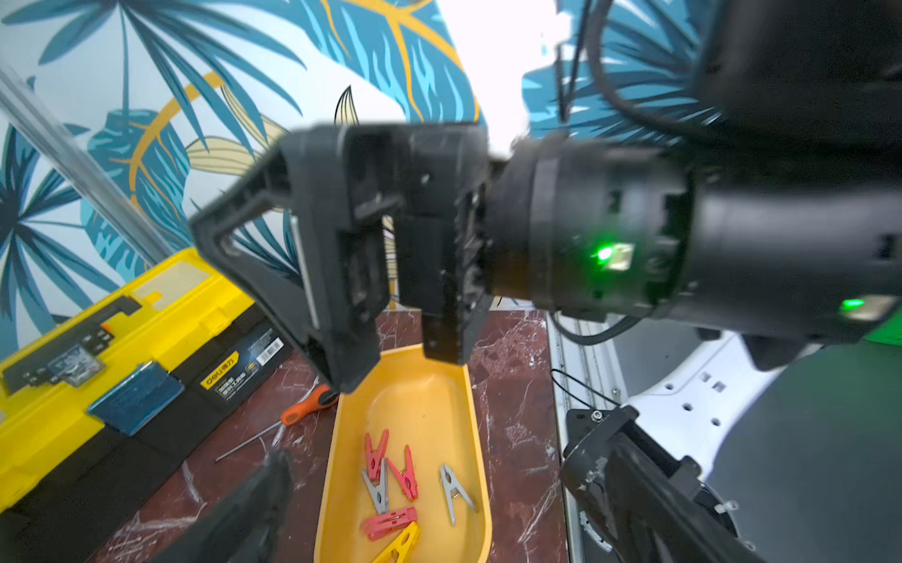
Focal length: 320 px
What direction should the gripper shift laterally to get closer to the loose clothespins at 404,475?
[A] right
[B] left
B
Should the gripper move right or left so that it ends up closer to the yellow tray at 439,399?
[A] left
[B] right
A
